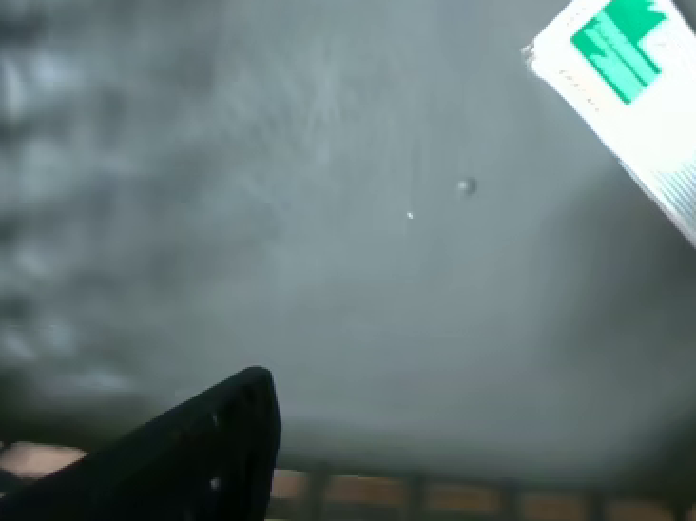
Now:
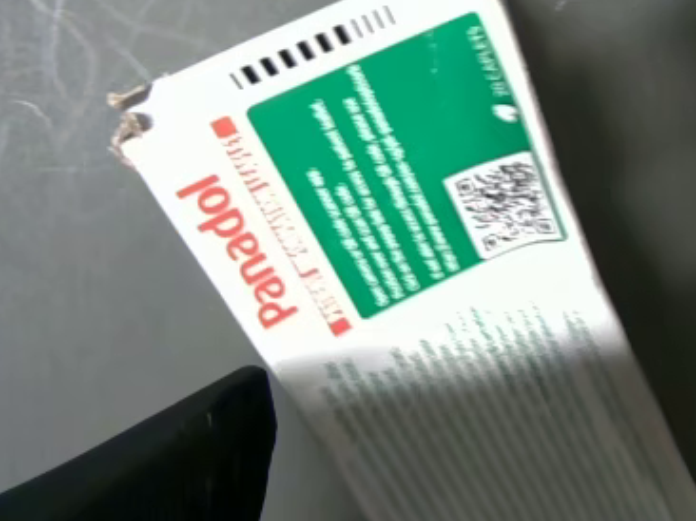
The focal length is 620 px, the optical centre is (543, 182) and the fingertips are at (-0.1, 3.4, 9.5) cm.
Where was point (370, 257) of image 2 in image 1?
[623, 80]
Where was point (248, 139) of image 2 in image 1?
[572, 49]
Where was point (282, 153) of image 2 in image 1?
[584, 50]
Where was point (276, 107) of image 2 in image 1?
[578, 34]
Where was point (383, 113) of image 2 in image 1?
[615, 25]
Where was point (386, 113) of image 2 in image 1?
[616, 25]
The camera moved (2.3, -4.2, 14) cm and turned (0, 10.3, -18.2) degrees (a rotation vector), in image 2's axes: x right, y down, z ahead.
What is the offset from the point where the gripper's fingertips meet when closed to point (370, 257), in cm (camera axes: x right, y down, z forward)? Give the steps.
Same point in image 1: (623, 80)
Lens distortion: small
With the camera's turn undone = (623, 80) rotated by (0, -10.3, 18.2) degrees = (540, 93)
Parallax in x = 540 − 370 = 170 px
Pixels from centre = 540 − 543 = -3 px
Depth = (focal length × move right − pixels from centre × move ahead) ÷ parallax = (620 × 2.3 − (-3) × 14) ÷ 170 = (1426 − (-42)) ÷ 170 = 1468 ÷ 170 = 8.6 cm
Right of the camera = (x − centre x) × depth ÷ focal length = (370 − 543) × 8.6 ÷ 620 = -2.4 cm
Down from the camera = (y − centre y) × depth ÷ focal length = (257 − 182) × 8.6 ÷ 620 = 1.0 cm
From the fingertips = (right, down, depth) − fingertips = (-2.4, 1.0, 8.6) − (-0.1, 3.4, 9.5) = (-2.3, -2.4, -0.9) cm
Would the fingertips close on that exact spot? no
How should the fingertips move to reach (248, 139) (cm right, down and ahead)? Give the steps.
Same point in image 1: (572, 49)
Lens distortion: small
With the camera's turn undone = (572, 49) rotated by (0, -10.3, 18.2) degrees = (502, 47)
Parallax in x = 502 − 248 = 254 px
Pixels from centre = 502 − 543 = -41 px
Depth = (focal length × move right − pixels from centre × move ahead) ÷ parallax = (620 × 2.3 − (-41) × 14) ÷ 254 = (1426 − (-574)) ÷ 254 = 2000 ÷ 254 = 7.9 cm
Right of the camera = (x − centre x) × depth ÷ focal length = (248 − 543) × 7.9 ÷ 620 = -3.8 cm
Down from the camera = (y − centre y) × depth ÷ focal length = (139 − 182) × 7.9 ÷ 620 = -0.5 cm
From the fingertips = (right, down, depth) − fingertips = (-3.8, -0.5, 7.9) − (-0.1, 3.4, 9.5) = (-3.7, -3.9, -1.6) cm
Would the fingertips close on that exact spot? no
